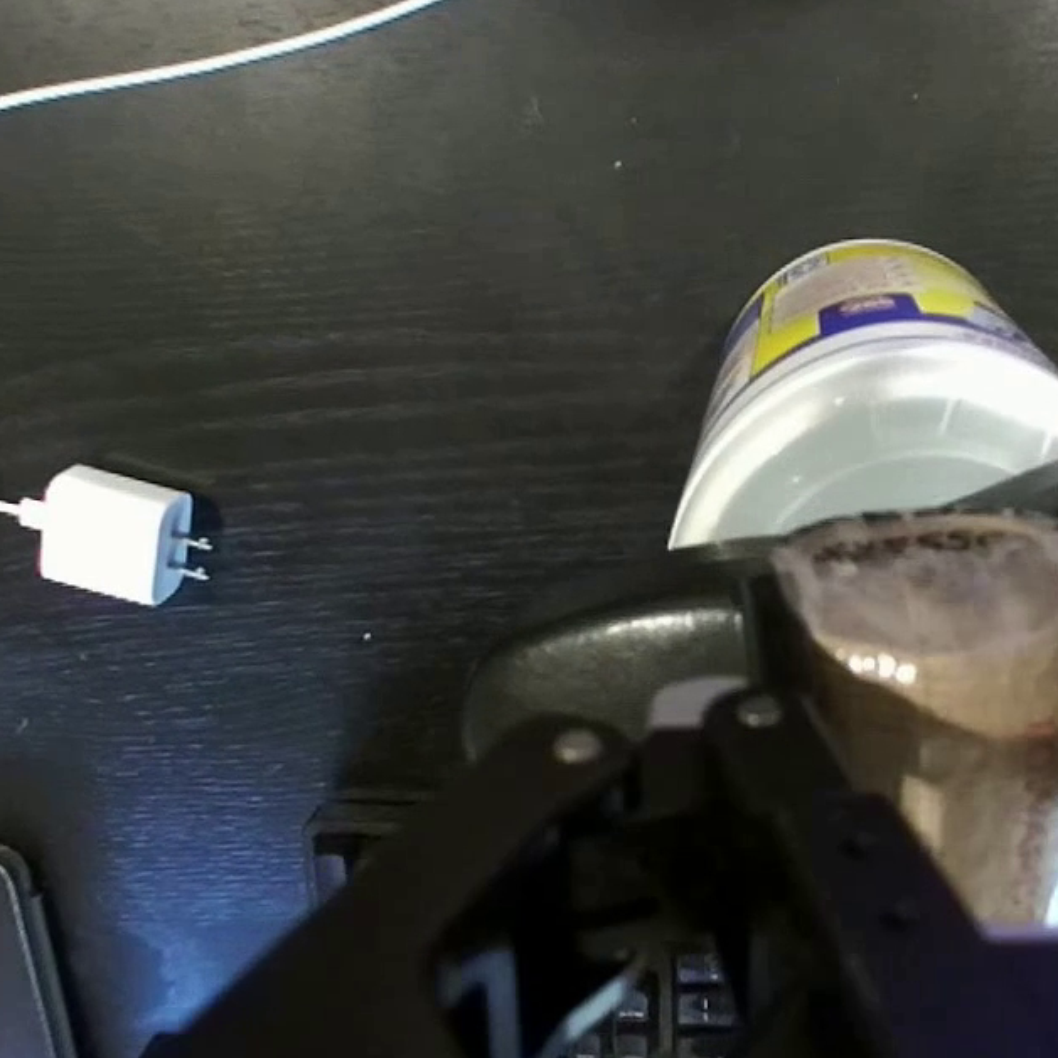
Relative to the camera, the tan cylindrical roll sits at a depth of 14.7 cm.
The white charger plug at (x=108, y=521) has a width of 4.5 cm.
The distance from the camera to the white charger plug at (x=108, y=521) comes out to 45.5 cm.
